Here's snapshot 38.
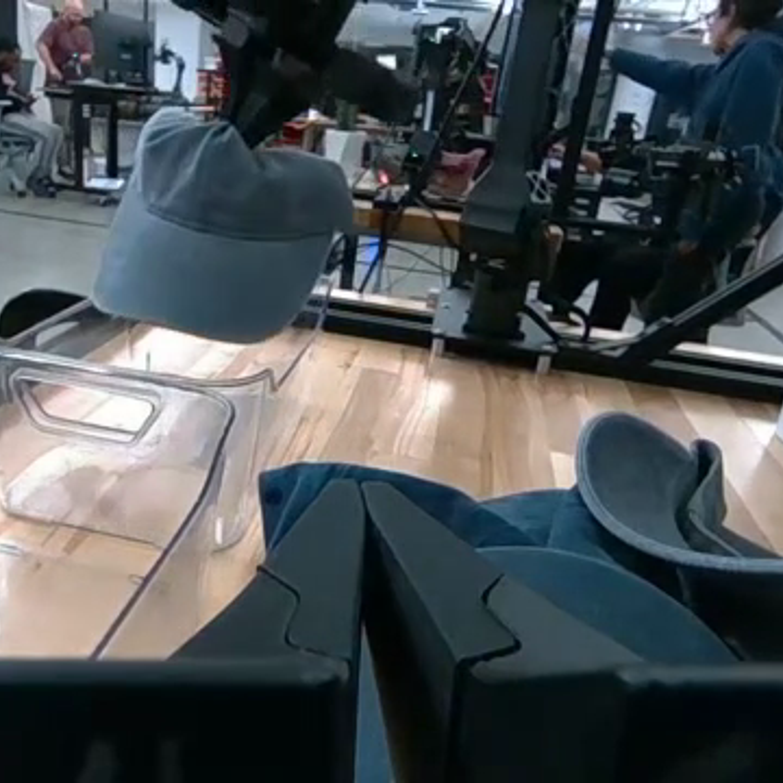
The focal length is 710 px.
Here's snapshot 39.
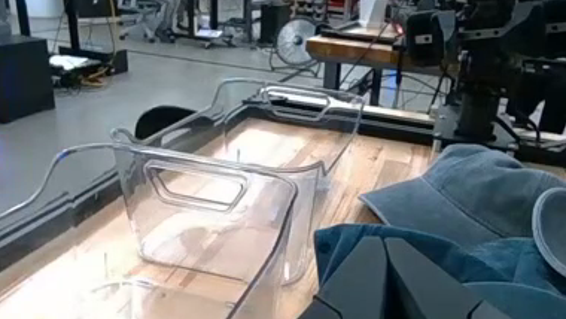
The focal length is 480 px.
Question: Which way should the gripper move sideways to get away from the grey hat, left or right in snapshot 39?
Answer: Left

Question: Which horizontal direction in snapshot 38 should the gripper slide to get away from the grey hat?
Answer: Right

